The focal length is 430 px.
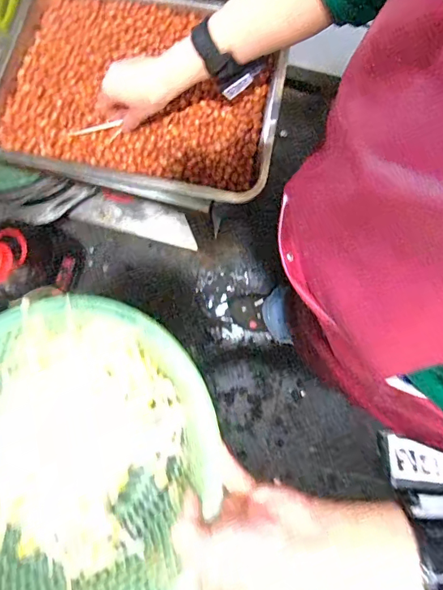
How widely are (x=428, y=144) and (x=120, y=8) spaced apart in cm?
54.4

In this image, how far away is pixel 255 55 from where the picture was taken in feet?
1.349

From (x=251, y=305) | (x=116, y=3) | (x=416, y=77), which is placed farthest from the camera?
(x=251, y=305)

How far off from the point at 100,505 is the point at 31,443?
0.264 ft

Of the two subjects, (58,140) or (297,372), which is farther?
(297,372)

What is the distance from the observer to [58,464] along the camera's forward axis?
44.4 centimetres

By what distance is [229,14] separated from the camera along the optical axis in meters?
0.387

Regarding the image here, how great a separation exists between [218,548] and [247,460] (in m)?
1.064

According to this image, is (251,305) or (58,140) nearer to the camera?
(58,140)

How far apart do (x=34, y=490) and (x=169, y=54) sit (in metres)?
0.437

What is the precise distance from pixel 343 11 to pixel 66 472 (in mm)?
482

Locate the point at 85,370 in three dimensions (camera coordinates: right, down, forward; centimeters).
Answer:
(-12.5, 5.5, 44.2)

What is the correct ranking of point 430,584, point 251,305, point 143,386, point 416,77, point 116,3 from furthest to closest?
point 251,305 > point 116,3 > point 143,386 > point 430,584 > point 416,77

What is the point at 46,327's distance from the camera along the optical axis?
16.04 inches

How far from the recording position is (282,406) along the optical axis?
1.392 m

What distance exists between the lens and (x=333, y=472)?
136.4 cm

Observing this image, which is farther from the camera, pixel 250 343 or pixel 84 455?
pixel 250 343

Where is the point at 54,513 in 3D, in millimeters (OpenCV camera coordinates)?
(-140, 165, 444)

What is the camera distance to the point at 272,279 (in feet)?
4.518

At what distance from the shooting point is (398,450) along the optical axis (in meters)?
0.354

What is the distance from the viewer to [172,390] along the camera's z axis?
0.445m

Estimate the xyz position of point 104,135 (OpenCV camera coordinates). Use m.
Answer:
(-0.160, -0.224, 0.554)

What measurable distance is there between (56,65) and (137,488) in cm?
51.6
